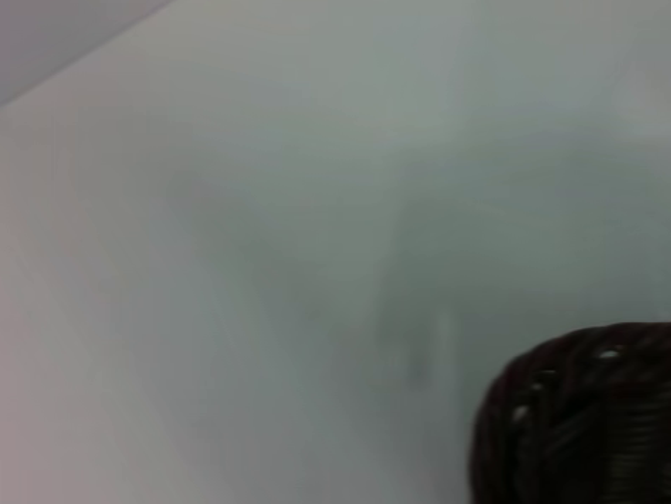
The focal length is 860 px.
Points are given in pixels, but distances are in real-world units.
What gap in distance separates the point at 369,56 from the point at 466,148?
2.61 inches

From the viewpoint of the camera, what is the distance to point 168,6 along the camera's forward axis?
41.2cm

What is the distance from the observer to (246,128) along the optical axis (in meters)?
0.387

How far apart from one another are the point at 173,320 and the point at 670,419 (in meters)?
0.189

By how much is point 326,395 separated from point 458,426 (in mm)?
51

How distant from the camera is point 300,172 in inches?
14.70

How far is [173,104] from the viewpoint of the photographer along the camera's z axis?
15.60 inches

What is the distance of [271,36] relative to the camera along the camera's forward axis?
407 mm

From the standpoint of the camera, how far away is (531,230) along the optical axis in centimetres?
35.2

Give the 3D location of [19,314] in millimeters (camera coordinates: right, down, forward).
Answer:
(-128, 26, 358)

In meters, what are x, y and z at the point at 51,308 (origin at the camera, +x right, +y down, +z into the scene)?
(-0.115, 0.023, 0.357)

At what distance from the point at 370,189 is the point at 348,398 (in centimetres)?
9.2

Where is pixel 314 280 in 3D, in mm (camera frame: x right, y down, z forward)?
(-9, 12, 349)

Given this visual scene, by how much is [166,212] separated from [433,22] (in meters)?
0.150

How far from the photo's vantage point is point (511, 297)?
1.113 feet

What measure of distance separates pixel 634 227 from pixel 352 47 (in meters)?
0.150

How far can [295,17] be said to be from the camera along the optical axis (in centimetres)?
41.1

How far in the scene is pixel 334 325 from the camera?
13.36 inches
